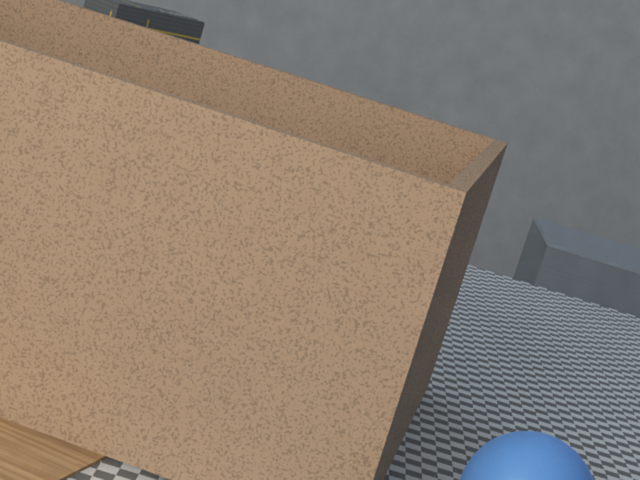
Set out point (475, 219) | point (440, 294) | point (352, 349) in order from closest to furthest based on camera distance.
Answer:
point (352, 349) < point (440, 294) < point (475, 219)

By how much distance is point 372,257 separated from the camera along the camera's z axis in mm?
624

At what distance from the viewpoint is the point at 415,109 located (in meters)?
4.597

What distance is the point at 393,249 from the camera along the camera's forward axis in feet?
2.039

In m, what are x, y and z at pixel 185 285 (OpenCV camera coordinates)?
(-0.061, 0.021, 0.642)

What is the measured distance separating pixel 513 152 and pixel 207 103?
3.880m

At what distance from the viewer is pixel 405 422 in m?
0.776

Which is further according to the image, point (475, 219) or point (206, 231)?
point (475, 219)

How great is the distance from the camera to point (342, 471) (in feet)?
2.100

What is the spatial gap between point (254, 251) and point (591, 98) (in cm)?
426.0

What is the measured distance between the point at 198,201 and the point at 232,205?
0.052 feet

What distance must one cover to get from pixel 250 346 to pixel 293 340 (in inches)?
0.80

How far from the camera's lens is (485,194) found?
2.702ft

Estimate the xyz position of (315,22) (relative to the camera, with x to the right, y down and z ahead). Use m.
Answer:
(-0.014, -0.680, 4.426)

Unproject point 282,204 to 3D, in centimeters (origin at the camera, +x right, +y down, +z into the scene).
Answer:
(-1.7, -1.6, 62.8)

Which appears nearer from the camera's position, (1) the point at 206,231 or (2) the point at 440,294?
(1) the point at 206,231

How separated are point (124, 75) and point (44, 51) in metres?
0.058

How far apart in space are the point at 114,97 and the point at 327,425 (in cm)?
17.6

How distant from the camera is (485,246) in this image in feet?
15.755

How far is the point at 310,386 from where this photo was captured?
638 millimetres

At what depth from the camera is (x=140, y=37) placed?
3.054 ft

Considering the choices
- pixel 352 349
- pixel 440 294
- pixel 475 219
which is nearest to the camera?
pixel 352 349
